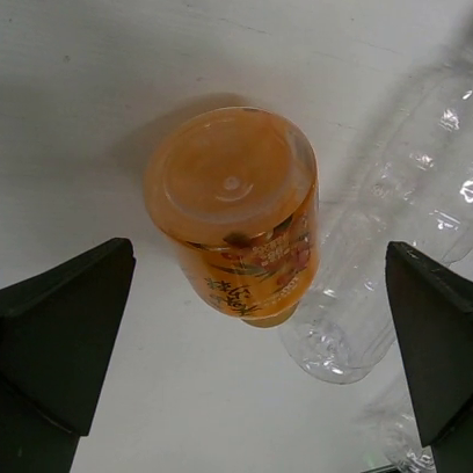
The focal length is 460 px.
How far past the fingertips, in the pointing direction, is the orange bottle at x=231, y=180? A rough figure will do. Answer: 2 cm more.
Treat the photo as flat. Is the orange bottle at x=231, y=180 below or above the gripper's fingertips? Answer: In the photo, the orange bottle at x=231, y=180 is above the gripper's fingertips.
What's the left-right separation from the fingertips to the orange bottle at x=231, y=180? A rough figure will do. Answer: 1 cm left, more or less.
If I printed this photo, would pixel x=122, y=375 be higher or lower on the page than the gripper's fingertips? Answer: Pixel x=122, y=375 is lower in the photo.
